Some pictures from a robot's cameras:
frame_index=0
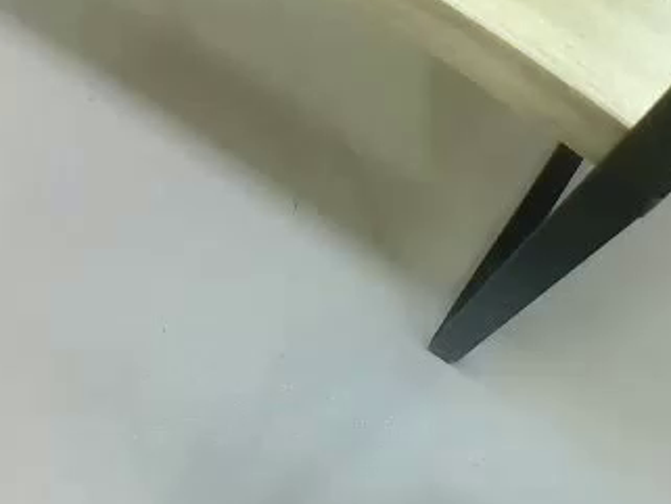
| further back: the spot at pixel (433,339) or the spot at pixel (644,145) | The spot at pixel (433,339) |
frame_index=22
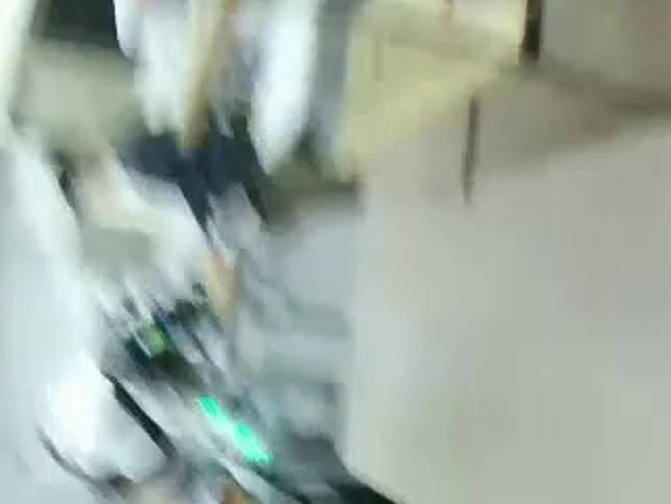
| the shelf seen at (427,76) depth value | 59.0 cm |
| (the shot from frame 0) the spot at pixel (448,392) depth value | 25.4 cm |
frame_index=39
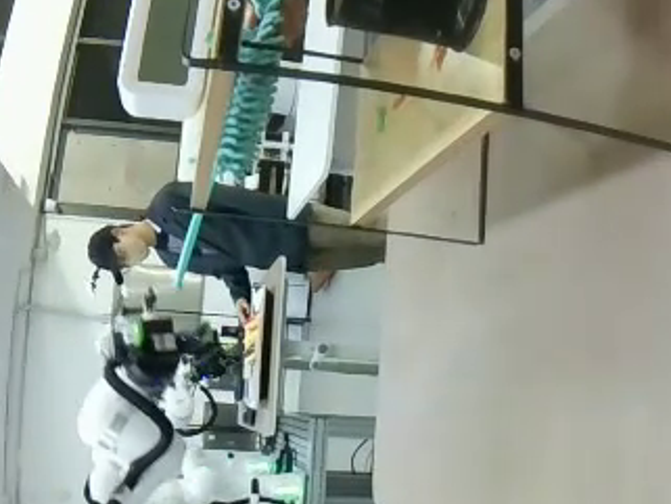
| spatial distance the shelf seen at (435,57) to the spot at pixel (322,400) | 262.3 cm |
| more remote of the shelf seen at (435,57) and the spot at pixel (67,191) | The spot at pixel (67,191) |
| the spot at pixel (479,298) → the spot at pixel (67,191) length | 507.2 cm |
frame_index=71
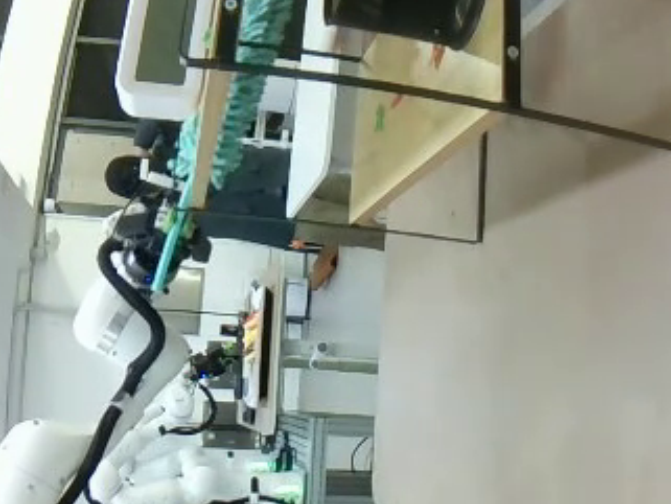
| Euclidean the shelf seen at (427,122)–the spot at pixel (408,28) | 8.8 cm |
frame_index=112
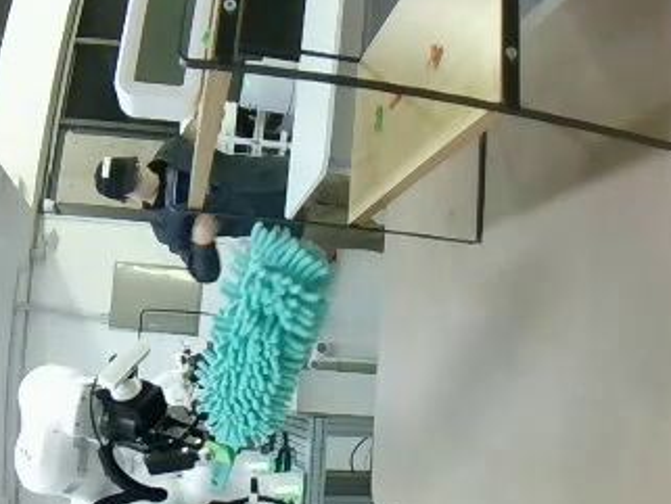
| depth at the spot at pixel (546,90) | 74.5 cm |
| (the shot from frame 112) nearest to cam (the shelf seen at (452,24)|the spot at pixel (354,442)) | The shelf seen at (452,24) |
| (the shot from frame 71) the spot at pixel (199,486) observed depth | 243.8 cm |
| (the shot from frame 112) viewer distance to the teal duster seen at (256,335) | 71.4 cm |
